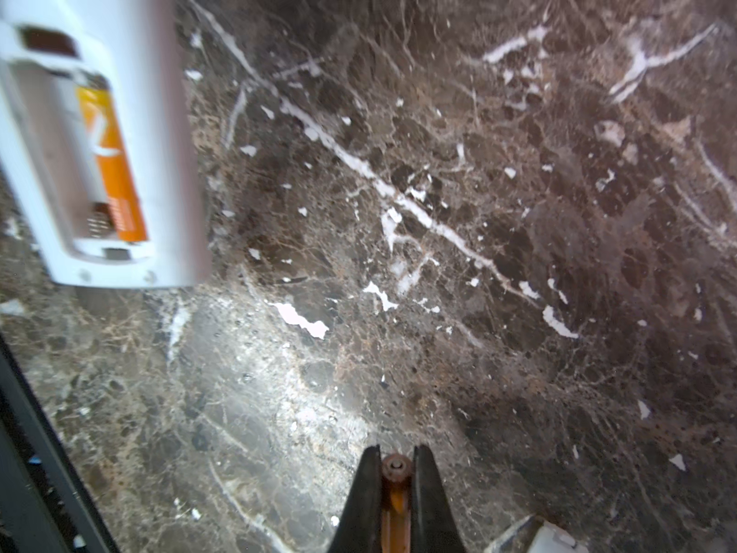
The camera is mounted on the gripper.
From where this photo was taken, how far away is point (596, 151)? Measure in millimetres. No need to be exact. 161 mm
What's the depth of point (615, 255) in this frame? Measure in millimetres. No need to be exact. 154 mm
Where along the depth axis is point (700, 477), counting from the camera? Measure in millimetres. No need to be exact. 138 mm
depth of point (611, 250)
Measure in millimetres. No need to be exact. 155 mm
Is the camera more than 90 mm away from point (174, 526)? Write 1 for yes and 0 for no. 1
